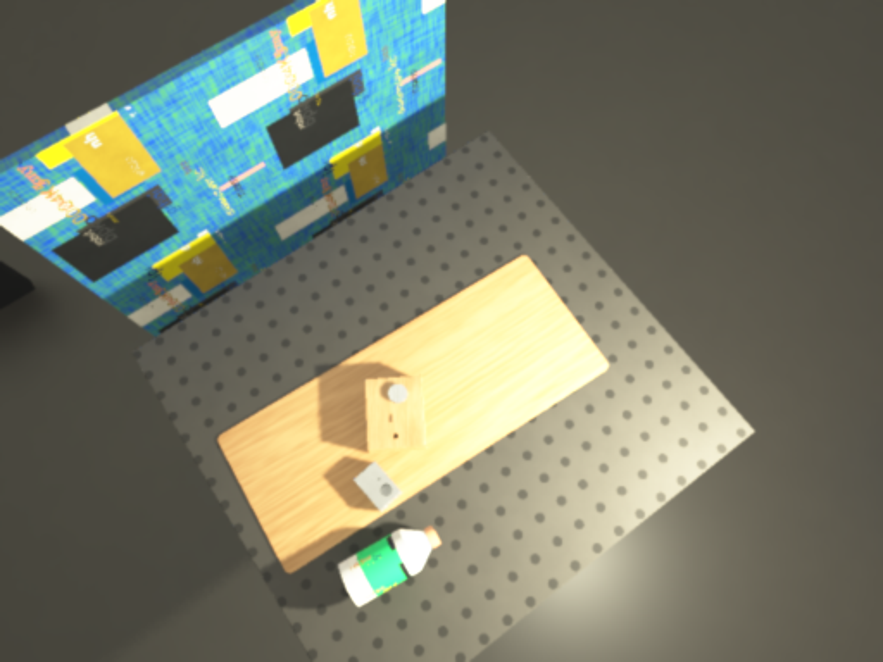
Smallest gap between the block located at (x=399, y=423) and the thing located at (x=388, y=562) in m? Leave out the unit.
0.117
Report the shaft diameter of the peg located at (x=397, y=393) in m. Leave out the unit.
0.030
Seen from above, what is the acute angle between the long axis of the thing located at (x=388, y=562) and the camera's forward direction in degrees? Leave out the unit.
62
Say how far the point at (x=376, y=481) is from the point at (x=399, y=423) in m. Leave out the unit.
0.095
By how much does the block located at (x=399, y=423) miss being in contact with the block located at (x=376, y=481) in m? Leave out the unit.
0.015
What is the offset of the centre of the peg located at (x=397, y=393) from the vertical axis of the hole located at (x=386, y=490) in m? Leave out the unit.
0.147
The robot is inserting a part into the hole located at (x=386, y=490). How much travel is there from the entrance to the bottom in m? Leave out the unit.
0.017
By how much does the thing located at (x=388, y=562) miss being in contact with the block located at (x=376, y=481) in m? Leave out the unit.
0.038
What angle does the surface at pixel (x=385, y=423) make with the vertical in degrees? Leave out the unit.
88
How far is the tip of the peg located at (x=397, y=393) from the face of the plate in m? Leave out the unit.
0.007
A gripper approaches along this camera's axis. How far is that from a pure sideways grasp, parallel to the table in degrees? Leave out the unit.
71
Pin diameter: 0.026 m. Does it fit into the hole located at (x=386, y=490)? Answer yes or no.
no
